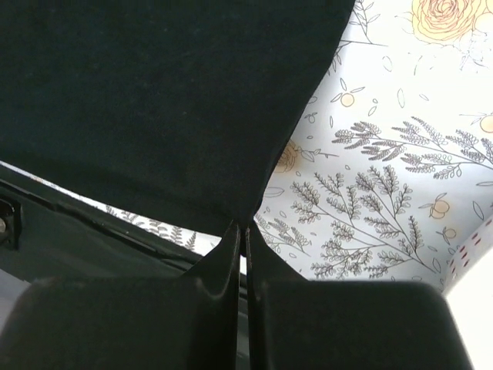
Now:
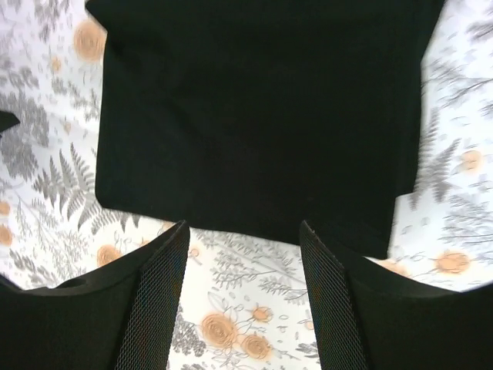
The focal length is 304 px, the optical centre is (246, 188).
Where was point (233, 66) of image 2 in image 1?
out of view
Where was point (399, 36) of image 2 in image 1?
out of view
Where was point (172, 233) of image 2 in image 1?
on the gripper
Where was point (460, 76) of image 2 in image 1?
out of view
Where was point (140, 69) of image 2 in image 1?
out of view
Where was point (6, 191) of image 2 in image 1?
out of view
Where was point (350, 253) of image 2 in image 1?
on the gripper
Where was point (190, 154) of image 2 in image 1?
out of view
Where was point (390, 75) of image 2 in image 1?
out of view
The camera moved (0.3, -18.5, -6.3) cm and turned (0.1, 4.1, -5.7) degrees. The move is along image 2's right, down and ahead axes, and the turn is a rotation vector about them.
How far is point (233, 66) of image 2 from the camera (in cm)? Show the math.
Match in image 1: out of view, so can't triangulate
Depth by eye ≈ 25.1 cm
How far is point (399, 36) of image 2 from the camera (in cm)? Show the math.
Match in image 1: out of view, so can't triangulate
Depth by eye ≈ 21.2 cm
